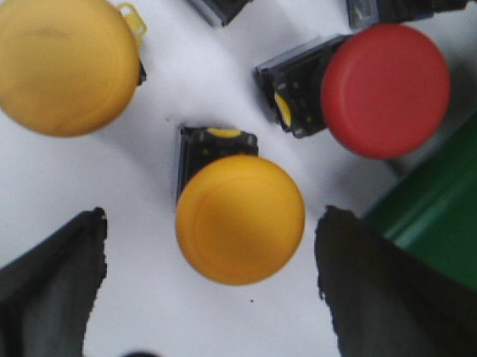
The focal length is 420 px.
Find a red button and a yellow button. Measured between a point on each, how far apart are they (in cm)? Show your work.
Red button: at (384, 88), depth: about 11.8 cm
Yellow button: at (238, 220), depth: about 11.7 cm
Difference across the image: about 5.5 cm
Depth difference = 11.8 - 11.7 = 0.1 cm
Distance = sqrt(difference across the image^2 + depth difference^2) = sqrt(5.5^2 + 0.1^2) = 5.5 cm
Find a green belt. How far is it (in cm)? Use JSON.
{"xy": [442, 203], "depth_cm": 13.6}
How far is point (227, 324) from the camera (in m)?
0.208
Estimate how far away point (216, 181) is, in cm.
11.6
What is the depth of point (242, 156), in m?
0.119
